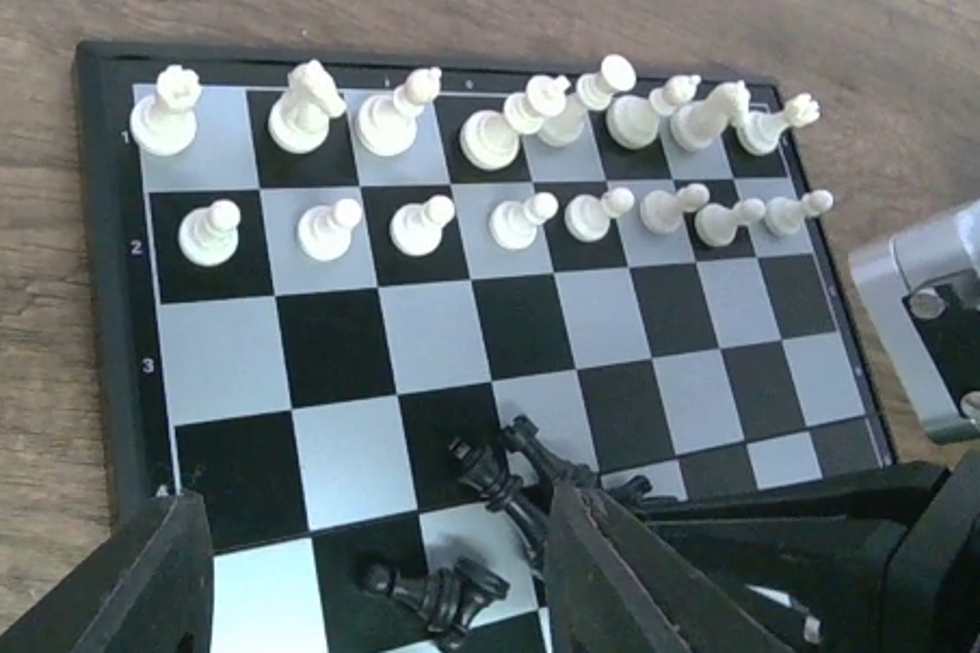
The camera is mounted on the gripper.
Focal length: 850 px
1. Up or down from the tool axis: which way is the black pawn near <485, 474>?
down
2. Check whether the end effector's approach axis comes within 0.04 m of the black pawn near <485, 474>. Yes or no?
no
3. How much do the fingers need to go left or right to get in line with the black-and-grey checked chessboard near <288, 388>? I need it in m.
0.024 m left
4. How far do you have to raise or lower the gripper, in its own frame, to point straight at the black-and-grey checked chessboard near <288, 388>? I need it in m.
0.062 m down
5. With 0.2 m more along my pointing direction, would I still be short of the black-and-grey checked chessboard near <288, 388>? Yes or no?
no
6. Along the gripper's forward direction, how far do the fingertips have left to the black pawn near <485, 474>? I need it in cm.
11.1 cm
